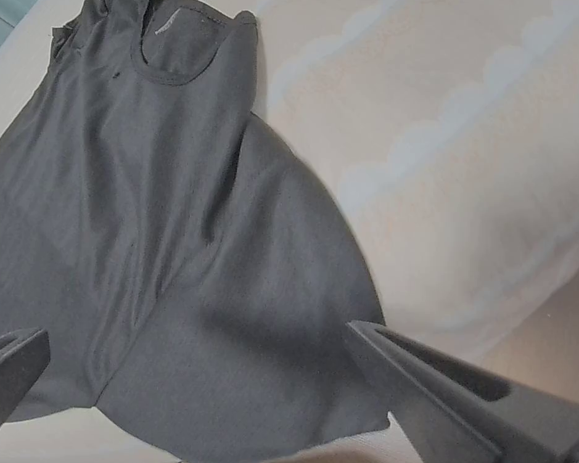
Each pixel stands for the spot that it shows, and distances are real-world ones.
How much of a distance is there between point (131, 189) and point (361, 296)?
0.15 meters

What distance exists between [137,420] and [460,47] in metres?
0.24

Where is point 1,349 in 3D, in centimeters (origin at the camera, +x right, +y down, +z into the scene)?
(-7.0, 3.5, 5.9)

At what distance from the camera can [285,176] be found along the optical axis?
149mm

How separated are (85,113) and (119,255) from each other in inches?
6.42

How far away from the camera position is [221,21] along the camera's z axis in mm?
207

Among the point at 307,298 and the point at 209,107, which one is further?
the point at 209,107

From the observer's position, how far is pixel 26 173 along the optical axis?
267 mm

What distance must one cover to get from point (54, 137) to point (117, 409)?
0.28m

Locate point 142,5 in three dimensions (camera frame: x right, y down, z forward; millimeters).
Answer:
(-143, -238, 259)

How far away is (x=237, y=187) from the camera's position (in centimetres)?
15.9

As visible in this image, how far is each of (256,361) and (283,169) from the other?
3.39 inches

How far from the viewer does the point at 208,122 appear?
0.583 ft

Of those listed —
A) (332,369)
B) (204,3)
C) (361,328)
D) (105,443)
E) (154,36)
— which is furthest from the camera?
(154,36)

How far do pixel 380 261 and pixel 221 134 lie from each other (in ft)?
0.34

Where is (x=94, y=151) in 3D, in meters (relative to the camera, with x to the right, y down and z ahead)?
(-0.157, -0.063, 0.221)

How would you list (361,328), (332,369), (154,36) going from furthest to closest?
(154,36), (332,369), (361,328)

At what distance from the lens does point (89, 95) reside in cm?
25.4

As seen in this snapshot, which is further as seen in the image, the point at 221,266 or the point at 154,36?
the point at 154,36

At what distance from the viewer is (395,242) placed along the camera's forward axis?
0.14 meters

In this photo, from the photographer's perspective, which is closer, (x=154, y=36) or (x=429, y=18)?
(x=429, y=18)

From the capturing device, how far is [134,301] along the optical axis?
16.5 centimetres

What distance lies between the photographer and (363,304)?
0.437ft
